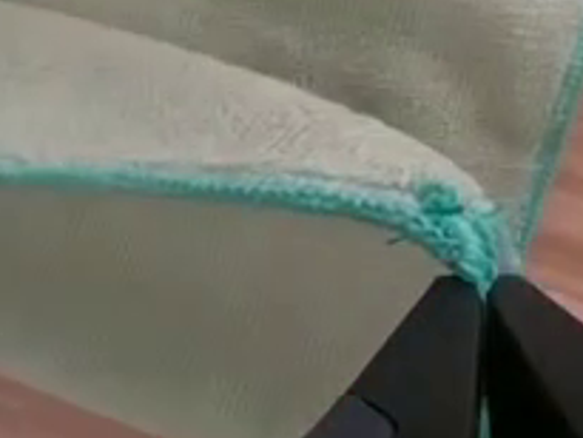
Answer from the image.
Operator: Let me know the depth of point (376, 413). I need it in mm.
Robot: 71 millimetres
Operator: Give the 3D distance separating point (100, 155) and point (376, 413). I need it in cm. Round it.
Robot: 20 centimetres
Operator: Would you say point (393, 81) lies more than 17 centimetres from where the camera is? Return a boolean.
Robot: True
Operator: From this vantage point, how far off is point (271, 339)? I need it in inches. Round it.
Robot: 10 inches
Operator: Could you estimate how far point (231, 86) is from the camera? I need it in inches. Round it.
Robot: 10 inches
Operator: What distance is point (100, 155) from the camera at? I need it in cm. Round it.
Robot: 26 centimetres
